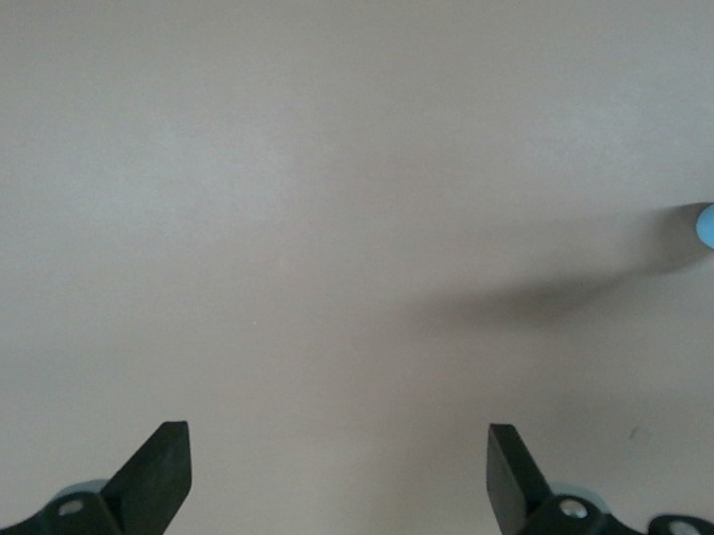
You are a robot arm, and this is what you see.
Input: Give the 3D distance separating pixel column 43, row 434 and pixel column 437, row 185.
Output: About 57.8cm.
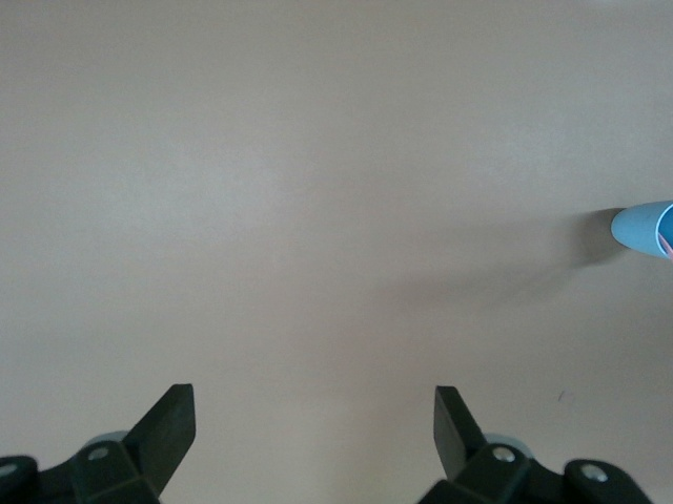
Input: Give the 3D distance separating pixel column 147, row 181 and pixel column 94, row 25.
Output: About 22.5cm.
